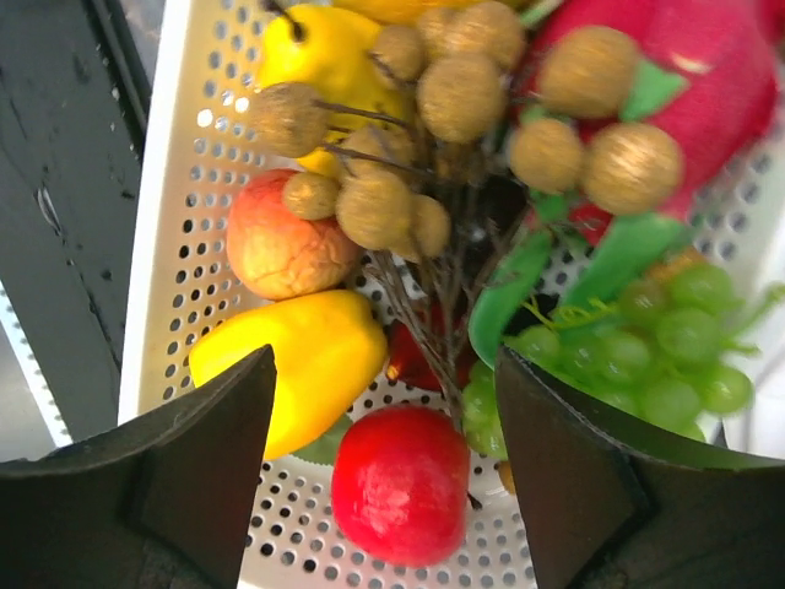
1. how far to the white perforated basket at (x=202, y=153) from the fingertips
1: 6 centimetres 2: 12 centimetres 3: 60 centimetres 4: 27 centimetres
2: 12 centimetres
